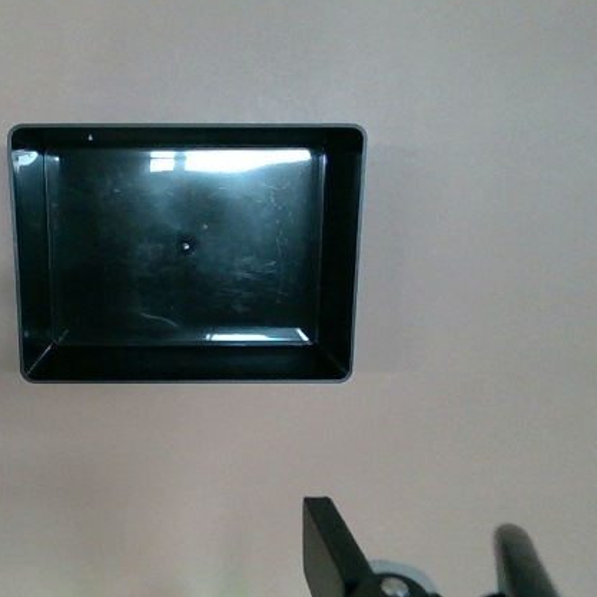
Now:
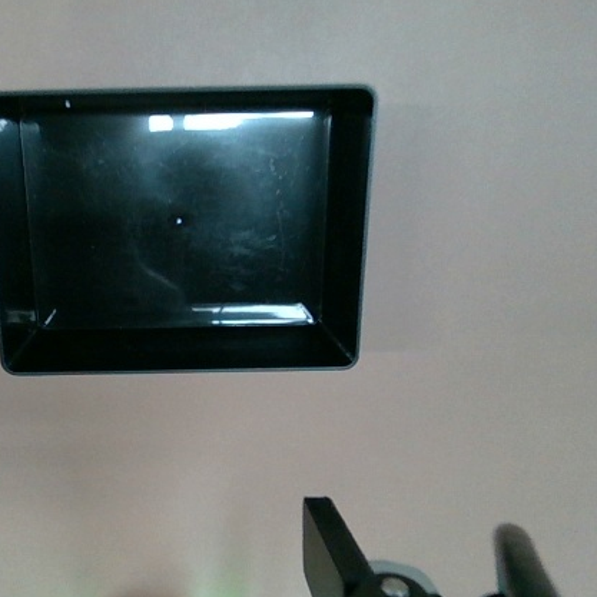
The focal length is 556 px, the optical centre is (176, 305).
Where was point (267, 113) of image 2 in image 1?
[267, 150]
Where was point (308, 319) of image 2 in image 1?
[305, 341]
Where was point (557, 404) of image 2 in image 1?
[540, 425]
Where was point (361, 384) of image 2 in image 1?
[354, 402]
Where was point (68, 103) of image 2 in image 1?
[90, 137]
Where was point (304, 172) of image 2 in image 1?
[301, 204]
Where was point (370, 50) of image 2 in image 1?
[359, 97]
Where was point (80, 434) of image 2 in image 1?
[88, 448]
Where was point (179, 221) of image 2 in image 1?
[187, 246]
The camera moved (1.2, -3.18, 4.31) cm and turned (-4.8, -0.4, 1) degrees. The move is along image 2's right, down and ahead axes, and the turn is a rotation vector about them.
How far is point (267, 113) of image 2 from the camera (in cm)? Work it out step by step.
In image 1: (267, 150)
Lens distortion: small
With the camera's turn undone = (267, 150) rotated by (4.8, 0.4, -1) degrees = (270, 97)
Parallax in y = 97 - 113 = -16 px
Pixels from centre = 97 - 305 = -208 px
Depth = (focal length · move down - pixels from centre · move ahead) / parallax = (556 · (-3.18) - (-208) · 4.31) / (-16) = (-1768.08 - (-896.48)) / (-16) = -871.6 / (-16) = 54.5 cm
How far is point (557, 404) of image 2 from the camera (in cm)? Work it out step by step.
In image 1: (540, 425)
Lens distortion: small
With the camera's turn undone = (540, 425) rotated by (4.8, 0.4, -1) degrees = (542, 371)
Parallax in y = 371 - 404 = -33 px
Pixels from centre = 371 - 305 = 66 px
Depth = (focal length · move down - pixels from centre · move ahead) / parallax = (556 · (-3.18) - 66 · 4.31) / (-33) = (-1768.08 - 284.46) / (-33) = -2052.54 / (-33) = 62.2 cm
